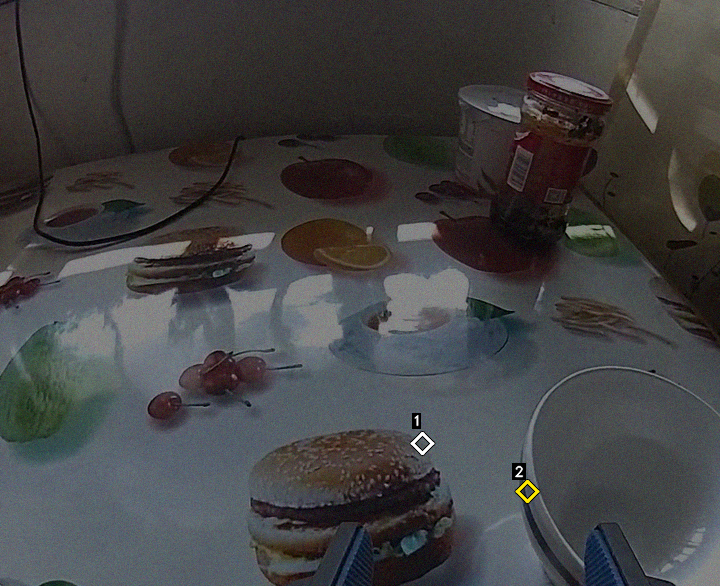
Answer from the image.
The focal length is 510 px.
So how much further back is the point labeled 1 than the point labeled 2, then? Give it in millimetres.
The distance from the camera to the point labeled 1 exceeds that to the point labeled 2 by 93 mm.
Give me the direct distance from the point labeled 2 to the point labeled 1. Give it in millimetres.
Measured in 3D, the distance from the point labeled 2 to the point labeled 1 is 97 mm.
